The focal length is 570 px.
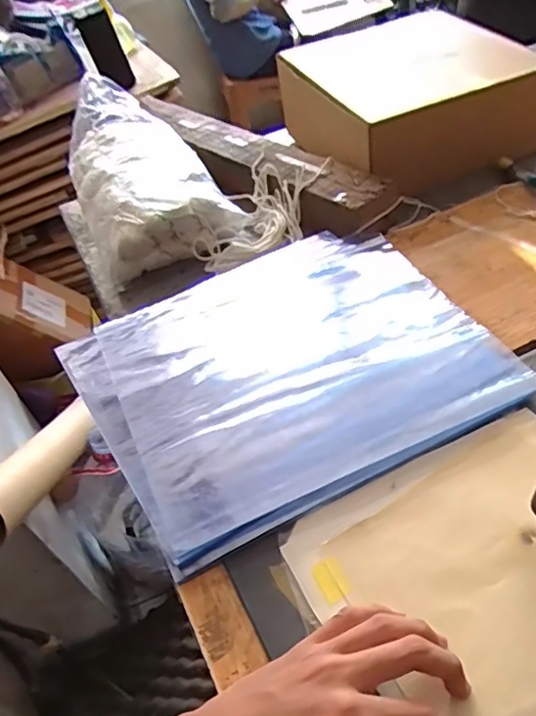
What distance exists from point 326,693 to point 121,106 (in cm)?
87.4

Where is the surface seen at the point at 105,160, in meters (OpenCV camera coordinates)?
(-0.199, -0.239, 0.779)

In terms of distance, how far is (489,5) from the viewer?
1.358 m

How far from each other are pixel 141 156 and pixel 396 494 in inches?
21.43

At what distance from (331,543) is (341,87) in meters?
0.729

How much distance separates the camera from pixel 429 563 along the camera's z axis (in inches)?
14.01

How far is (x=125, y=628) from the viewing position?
4.017ft

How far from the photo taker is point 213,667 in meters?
0.339

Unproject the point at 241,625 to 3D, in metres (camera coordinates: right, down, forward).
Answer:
(-0.018, 0.175, 0.357)

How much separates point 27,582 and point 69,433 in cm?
29.3

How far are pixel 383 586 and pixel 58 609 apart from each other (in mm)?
980

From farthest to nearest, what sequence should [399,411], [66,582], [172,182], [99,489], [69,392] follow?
[69,392] > [99,489] > [66,582] > [172,182] > [399,411]

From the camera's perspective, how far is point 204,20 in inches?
92.10

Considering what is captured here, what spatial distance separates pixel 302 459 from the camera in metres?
0.420

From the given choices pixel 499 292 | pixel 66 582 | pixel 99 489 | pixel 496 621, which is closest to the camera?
pixel 496 621

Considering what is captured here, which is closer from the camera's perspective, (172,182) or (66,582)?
(172,182)

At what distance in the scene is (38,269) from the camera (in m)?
1.620

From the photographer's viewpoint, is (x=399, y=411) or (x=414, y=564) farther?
(x=399, y=411)

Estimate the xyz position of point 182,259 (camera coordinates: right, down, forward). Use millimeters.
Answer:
(-94, -106, 680)

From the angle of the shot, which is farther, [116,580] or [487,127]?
[116,580]

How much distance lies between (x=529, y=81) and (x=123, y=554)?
108.2 cm

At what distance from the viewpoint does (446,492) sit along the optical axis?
391 mm

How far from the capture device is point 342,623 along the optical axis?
31.4 centimetres
